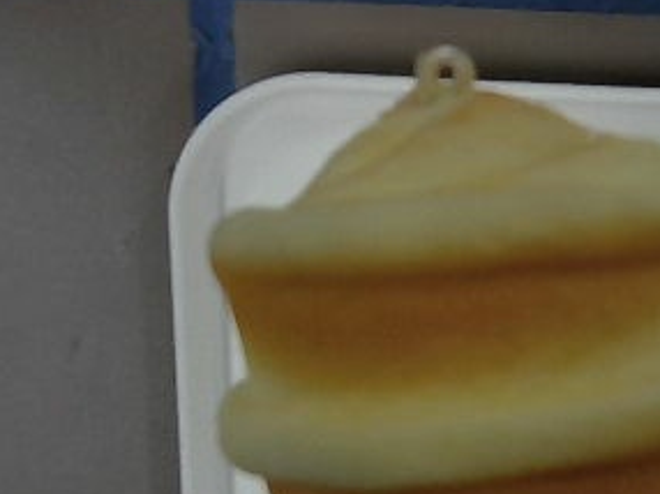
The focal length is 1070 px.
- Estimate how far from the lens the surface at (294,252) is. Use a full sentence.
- Seen from the camera, the surface at (294,252) lies at a depth of 9.6cm.
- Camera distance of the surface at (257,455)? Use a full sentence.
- The z-distance from the camera to the surface at (257,455) is 10.2cm.
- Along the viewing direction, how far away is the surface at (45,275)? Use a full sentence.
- From where the picture was taken, the surface at (45,275) is about 27.7cm away.
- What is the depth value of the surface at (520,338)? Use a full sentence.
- By my estimate, the surface at (520,338) is 9.3cm from the camera.
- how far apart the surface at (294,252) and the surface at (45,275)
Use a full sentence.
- In the real scene, the surface at (294,252) and the surface at (45,275) are separated by 19.3cm, point to point.
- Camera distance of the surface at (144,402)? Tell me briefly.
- The surface at (144,402) appears at a camera distance of 28.4cm.
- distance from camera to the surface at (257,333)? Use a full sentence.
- The camera sees the surface at (257,333) at a depth of 10.2cm.
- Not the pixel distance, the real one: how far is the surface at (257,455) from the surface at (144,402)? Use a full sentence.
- The 3D distance between the surface at (257,455) and the surface at (144,402) comes to 18.8cm.
